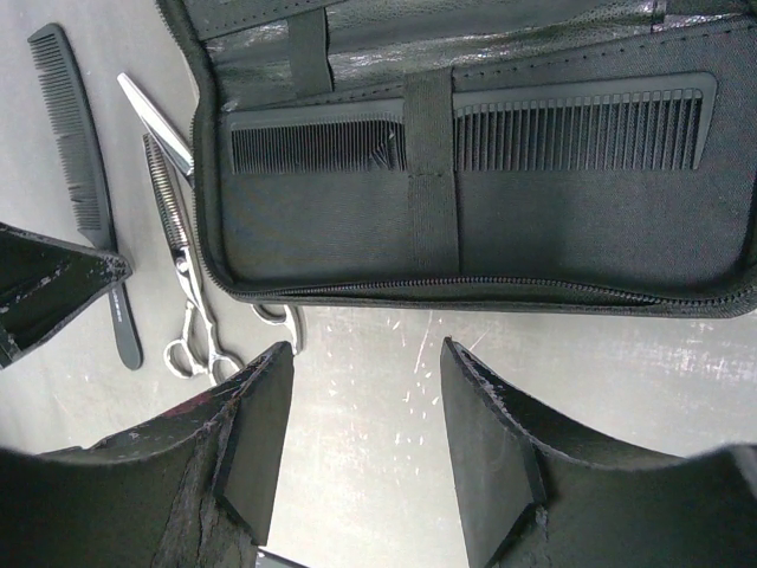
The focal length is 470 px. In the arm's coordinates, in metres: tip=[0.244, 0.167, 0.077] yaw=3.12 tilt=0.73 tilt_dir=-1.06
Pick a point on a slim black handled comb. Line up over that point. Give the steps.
Slim black handled comb: pixel (66, 103)
Spot straight below the gripper: (413, 312)
Error right in the picture ≈ -0.219 m
Error up in the picture ≈ 0.091 m
Picture right, in the arm's axes = (cos(yaw), sin(yaw)) = (cos(3.12), sin(3.12)) = (-1.000, 0.022)
Picture up, in the arm's axes = (-sin(yaw), cos(yaw)) = (-0.022, -1.000)
Move = error right × picture right + error up × picture up = -0.219 × (-1.000, 0.022) + 0.091 × (-0.022, -1.000) = (0.217, -0.096) m
Target = tip + move = (0.244, 0.167) + (0.217, -0.096) = (0.461, 0.071) m
Length of the move = √(0.217² + (-0.096)²) = 0.237 m
Lined up already (within 0.02 m)? 0.237 ≥ 0.02, so no
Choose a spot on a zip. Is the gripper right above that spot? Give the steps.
Zip: pixel (316, 290)
Spot straight below the gripper: (413, 312)
Error right in the picture ≈ -0.041 m
Error up in the picture ≈ 0.006 m
Picture right, in the arm's axes = (cos(yaw), sin(yaw)) = (cos(3.12), sin(3.12)) = (-1.000, 0.022)
Picture up, in the arm's axes = (-sin(yaw), cos(yaw)) = (-0.022, -1.000)
Move = error right × picture right + error up × picture up = -0.041 × (-1.000, 0.022) + 0.006 × (-0.022, -1.000) = (0.041, -0.007) m
Target = tip + move = (0.244, 0.167) + (0.041, -0.007) = (0.285, 0.160) m
Length of the move = √(0.041² + (-0.007)²) = 0.042 m
Lined up (within 0.02 m)? 0.042 ≥ 0.02, so no
